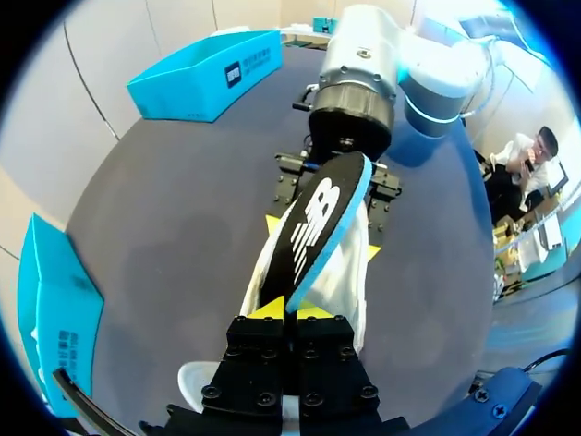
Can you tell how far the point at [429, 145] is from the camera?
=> about 33.2 cm
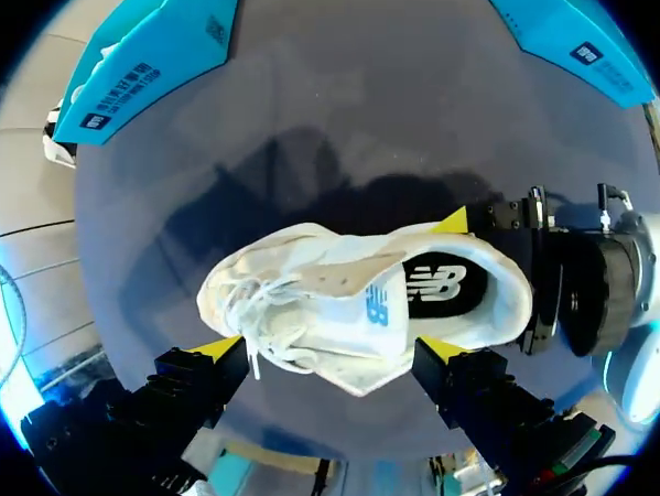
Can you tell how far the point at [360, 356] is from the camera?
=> about 13.7 cm
